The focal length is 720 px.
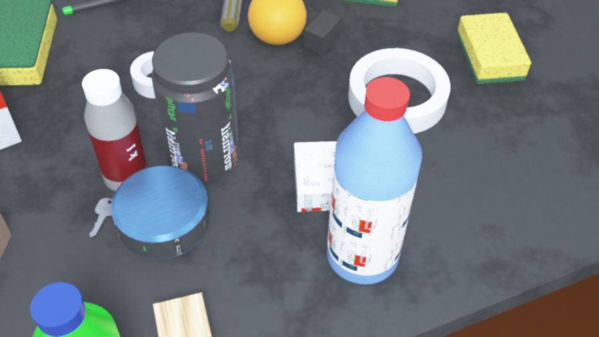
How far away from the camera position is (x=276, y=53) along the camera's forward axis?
0.82 metres

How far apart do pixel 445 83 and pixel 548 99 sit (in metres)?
0.12

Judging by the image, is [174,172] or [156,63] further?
[174,172]

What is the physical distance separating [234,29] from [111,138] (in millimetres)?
257

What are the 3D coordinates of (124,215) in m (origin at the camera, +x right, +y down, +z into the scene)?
(-0.152, 0.041, 0.629)

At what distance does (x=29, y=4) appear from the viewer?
0.82 m

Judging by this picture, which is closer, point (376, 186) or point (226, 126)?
point (376, 186)

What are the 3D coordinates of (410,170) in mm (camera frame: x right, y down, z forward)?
(81, 1, 526)

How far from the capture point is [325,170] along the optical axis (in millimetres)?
673

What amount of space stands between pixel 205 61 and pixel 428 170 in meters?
0.25

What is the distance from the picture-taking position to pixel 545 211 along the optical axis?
2.239ft

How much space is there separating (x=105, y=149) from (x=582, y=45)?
0.55m

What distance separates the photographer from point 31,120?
74.6 cm

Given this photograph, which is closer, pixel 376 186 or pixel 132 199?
pixel 376 186

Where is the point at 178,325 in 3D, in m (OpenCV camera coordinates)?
(-0.093, 0.122, 0.559)

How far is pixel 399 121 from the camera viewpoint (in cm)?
50.4

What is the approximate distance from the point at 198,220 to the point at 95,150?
0.385ft

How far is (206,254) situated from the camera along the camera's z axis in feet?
2.12

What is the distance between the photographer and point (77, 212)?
67.4 cm

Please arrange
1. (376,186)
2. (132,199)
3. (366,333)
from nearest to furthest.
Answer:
(376,186), (366,333), (132,199)

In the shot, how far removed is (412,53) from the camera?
2.573 feet

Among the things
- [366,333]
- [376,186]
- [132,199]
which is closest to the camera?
[376,186]

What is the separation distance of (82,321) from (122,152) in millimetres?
233
